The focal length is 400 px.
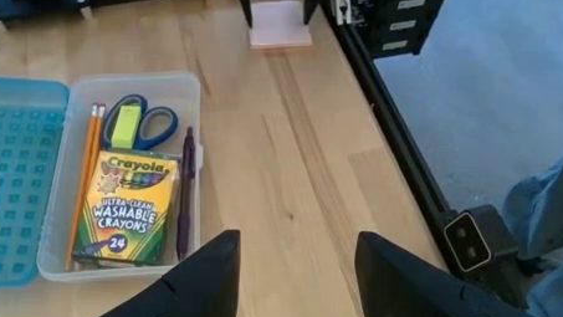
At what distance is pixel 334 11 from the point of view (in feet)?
1.755

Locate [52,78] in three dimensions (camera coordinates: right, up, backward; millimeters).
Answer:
(-266, 93, -459)

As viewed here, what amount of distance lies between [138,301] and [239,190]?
0.333 meters

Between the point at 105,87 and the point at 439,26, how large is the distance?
1.673 meters

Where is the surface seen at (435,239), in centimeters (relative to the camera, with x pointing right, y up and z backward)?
(14.5, -7.7, -38.3)

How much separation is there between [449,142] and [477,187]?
18.7 centimetres

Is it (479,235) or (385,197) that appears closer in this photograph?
(479,235)

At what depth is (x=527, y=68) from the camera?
1674 millimetres

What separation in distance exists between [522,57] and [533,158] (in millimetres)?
508

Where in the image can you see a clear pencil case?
[117, 85]

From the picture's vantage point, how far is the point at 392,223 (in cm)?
38.9

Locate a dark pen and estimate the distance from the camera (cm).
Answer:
(184, 190), 37.1 cm

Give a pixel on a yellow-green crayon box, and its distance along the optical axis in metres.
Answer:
(128, 208), 0.339 metres

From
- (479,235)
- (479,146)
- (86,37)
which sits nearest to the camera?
(479,235)

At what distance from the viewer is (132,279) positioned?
343mm

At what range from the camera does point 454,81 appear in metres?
1.606

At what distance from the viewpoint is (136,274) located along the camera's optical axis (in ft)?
1.055

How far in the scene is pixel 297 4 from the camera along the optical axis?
544 mm

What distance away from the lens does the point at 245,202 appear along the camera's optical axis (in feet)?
1.279

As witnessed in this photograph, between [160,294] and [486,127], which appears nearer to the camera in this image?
[160,294]
